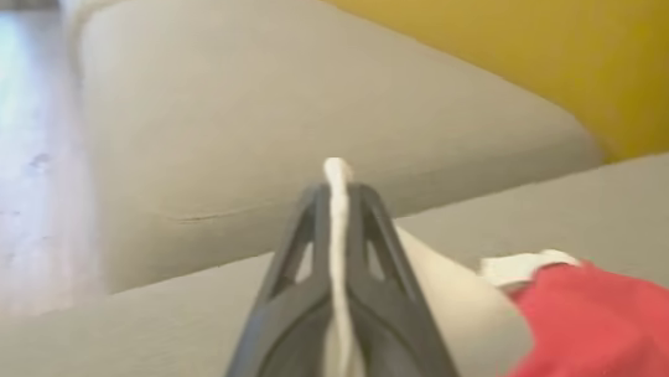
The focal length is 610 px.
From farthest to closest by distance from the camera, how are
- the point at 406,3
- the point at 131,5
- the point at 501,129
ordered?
the point at 131,5, the point at 406,3, the point at 501,129

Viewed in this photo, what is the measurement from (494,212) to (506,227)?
0.026 meters

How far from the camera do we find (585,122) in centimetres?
78.6

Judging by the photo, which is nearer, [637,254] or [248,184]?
[637,254]

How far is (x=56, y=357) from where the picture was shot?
329mm

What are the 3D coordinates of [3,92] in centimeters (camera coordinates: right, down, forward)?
(-107.6, -31.3, 194.1)

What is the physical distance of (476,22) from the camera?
37.98 inches

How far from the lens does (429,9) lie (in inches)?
43.20

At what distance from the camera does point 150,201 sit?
579mm

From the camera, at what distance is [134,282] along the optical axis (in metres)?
0.575

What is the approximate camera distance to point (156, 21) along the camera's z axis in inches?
45.52

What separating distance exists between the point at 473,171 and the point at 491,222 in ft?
0.654

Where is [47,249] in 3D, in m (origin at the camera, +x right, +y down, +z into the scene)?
(-0.526, 0.112, 1.115)

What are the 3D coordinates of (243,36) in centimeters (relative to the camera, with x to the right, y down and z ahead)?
(-15.5, -25.9, 101.6)

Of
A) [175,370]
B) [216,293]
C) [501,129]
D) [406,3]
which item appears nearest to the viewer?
[175,370]

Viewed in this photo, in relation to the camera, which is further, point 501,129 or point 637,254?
point 501,129

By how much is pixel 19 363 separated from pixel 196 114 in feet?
1.381

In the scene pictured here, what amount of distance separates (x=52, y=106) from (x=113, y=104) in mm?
1139

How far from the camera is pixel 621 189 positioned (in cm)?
49.2

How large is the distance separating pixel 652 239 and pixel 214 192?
0.365 metres

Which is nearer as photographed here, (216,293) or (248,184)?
(216,293)

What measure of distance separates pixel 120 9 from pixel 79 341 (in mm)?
1132

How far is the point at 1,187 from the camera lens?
52.55 inches
